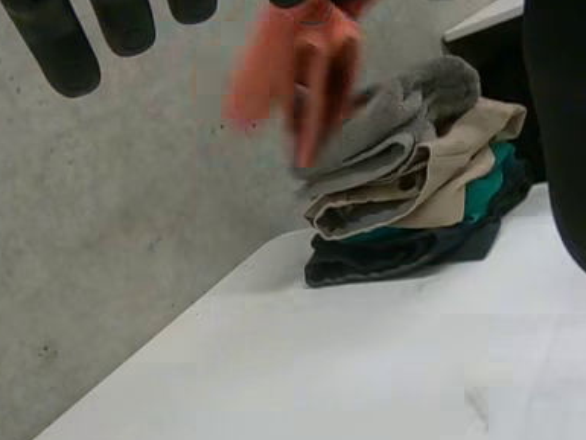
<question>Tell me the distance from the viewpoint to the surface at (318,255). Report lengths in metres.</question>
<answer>approximately 0.731 metres</answer>
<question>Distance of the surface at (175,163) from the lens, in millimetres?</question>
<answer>approximately 911 millimetres</answer>
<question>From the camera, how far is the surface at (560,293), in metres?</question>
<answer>approximately 0.517 metres</answer>
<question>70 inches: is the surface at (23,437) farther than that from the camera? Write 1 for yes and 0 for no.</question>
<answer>0</answer>
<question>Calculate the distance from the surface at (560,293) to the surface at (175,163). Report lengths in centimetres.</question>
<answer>approximately 58.8 centimetres</answer>
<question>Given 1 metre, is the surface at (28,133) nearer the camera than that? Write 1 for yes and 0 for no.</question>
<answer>1</answer>
